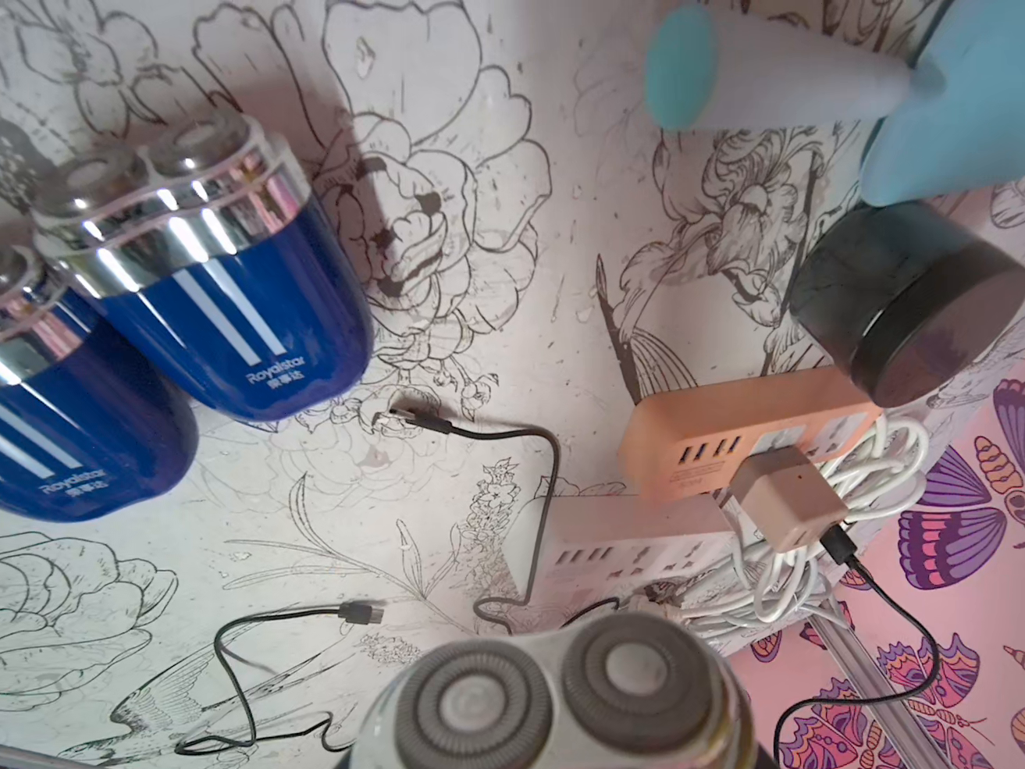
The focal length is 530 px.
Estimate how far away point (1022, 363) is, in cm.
45.8
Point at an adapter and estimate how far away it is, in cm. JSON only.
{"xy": [789, 493], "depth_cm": 27.4}
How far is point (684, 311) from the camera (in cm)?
23.6
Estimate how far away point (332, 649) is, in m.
0.323
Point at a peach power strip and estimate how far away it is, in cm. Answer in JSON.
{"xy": [743, 423], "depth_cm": 26.9}
